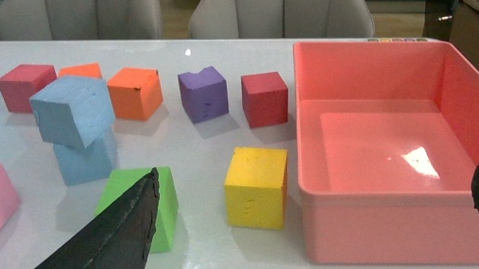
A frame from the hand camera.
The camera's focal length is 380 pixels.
Q: How much approach distance remains between the fingertips and the mid-table blue block at column 74, row 112? Use mm.
A: 265mm
Q: To aim at the yellow cube at column 256, row 177, where should the TCP go, across and up or down? Use mm.
A: 21mm to the left; 198mm down
Q: lateral offset of the mid-table blue block at column 74, row 112 from the gripper fingers? Use mm.
A: 220mm to the left
Q: How much further along its pointing direction must the tool tip go to reach the level of the yellow cube at column 256, row 177? Use mm.
A: 214mm
